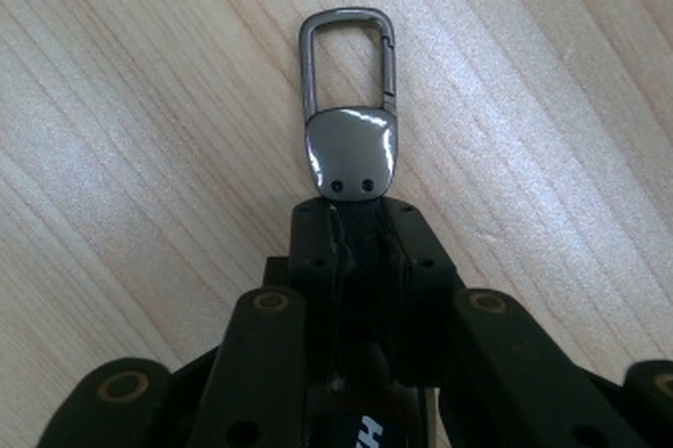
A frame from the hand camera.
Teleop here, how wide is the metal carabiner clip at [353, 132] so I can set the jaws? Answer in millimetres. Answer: Just about 19 millimetres.
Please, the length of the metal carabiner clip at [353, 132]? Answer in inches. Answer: 1.5 inches or so.
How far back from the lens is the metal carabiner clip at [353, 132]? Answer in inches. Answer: About 3.2 inches from the camera.
